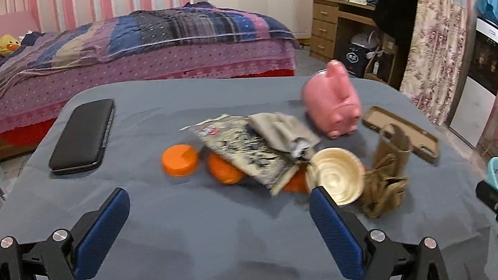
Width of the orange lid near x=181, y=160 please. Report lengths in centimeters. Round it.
Roughly 4 cm.
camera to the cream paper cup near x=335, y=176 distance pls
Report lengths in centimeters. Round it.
Somewhere near 20 cm.
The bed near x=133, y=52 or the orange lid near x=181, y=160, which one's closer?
The closer one is the orange lid.
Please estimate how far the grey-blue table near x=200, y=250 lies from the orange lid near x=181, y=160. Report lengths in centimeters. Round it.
Just about 10 cm.
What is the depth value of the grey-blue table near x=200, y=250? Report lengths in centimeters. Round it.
It's 16 cm away.
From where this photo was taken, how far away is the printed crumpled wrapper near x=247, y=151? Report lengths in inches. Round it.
Its depth is about 9 in.
